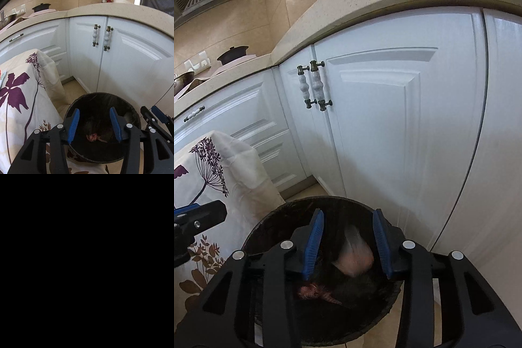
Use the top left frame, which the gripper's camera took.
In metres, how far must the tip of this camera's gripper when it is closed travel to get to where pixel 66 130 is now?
0.064

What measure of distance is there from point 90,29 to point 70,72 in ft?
1.875

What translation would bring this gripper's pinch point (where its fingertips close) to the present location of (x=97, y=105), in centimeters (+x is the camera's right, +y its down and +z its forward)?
(3.7, 4.4, 23.5)

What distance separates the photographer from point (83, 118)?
0.382m

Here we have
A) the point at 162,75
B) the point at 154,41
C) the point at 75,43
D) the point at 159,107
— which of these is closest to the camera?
the point at 154,41

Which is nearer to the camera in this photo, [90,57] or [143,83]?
[143,83]

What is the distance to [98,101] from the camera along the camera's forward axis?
353 millimetres

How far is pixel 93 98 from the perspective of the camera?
1.131 ft

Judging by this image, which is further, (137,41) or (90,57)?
(90,57)

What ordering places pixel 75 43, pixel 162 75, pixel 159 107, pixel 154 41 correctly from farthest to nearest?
pixel 75 43
pixel 159 107
pixel 162 75
pixel 154 41

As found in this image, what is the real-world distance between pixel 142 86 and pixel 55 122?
36.4cm

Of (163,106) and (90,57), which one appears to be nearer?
(163,106)

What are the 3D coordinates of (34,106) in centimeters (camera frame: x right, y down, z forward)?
(-12.3, 4.4, 16.0)

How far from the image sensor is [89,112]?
38.1cm

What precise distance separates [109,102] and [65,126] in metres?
0.294

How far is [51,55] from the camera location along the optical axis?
0.622 meters

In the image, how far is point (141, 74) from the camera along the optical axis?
25.8 cm

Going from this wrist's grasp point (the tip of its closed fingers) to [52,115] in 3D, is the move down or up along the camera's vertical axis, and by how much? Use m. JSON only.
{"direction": "down", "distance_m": 0.060}

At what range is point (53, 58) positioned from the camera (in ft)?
2.152

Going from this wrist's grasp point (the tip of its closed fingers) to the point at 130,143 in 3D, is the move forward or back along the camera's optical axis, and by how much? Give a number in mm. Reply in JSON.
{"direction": "back", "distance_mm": 81}

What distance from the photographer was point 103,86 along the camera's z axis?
51.7 cm

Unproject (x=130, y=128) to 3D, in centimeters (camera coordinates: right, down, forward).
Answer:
(4.3, 4.1, 6.5)

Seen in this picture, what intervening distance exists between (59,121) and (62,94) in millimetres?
243

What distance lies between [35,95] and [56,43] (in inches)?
22.27

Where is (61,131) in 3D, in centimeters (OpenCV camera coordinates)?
(-2.6, 4.4, 7.1)

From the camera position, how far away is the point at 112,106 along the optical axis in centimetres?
34.6

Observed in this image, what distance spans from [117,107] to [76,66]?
1.777 ft
